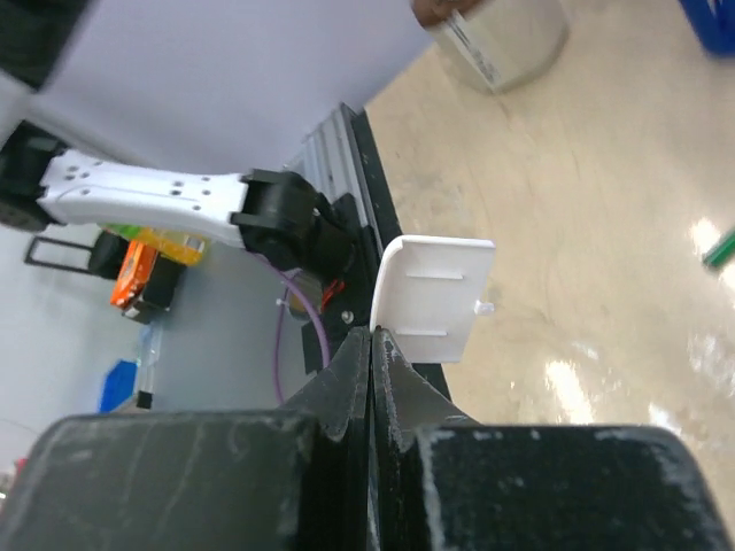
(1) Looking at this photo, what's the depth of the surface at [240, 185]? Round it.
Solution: ~45 centimeters
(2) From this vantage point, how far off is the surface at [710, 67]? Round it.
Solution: ~35 centimeters
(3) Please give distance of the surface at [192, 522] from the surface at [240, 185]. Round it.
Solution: ~45 centimeters
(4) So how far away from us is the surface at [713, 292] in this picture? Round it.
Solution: ~29 centimeters
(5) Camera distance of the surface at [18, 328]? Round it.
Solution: ~209 centimeters
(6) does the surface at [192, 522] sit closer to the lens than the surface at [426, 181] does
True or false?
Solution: true
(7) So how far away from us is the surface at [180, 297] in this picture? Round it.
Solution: ~84 centimeters
